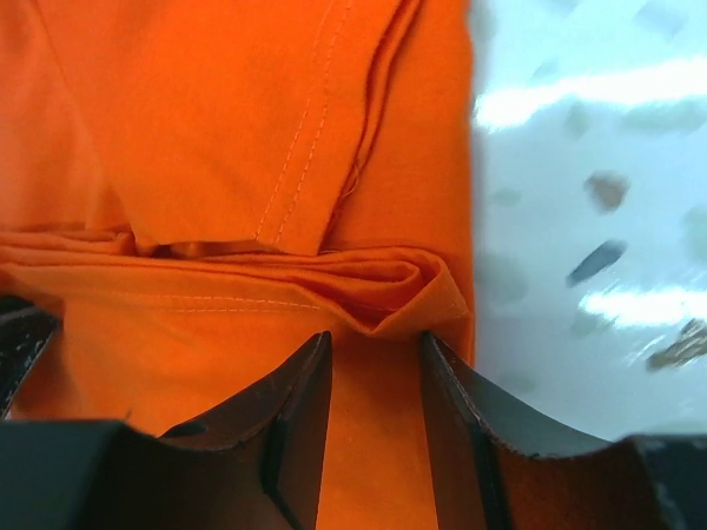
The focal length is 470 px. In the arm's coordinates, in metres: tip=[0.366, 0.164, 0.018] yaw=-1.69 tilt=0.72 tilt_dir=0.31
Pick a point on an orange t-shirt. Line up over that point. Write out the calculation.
Orange t-shirt: pixel (232, 177)
Where the gripper would land: (380, 340)
Offset right in the picture ≈ -0.073 m
Offset up in the picture ≈ 0.053 m
Picture right, in the arm's axes = (cos(yaw), sin(yaw)) = (cos(-1.69), sin(-1.69)) = (-0.119, -0.993)
Picture up, in the arm's axes = (-sin(yaw), cos(yaw)) = (0.993, -0.119)
Move = offset right × picture right + offset up × picture up = -0.073 × (-0.119, -0.993) + 0.053 × (0.993, -0.119) = (0.061, 0.066) m
Target = tip + move = (0.366, 0.164) + (0.061, 0.066) = (0.427, 0.230) m
Length of the move = √(0.061² + 0.066²) = 0.090 m
Lined up before moving (within 0.02 m)? 0.090 ≥ 0.02, so no
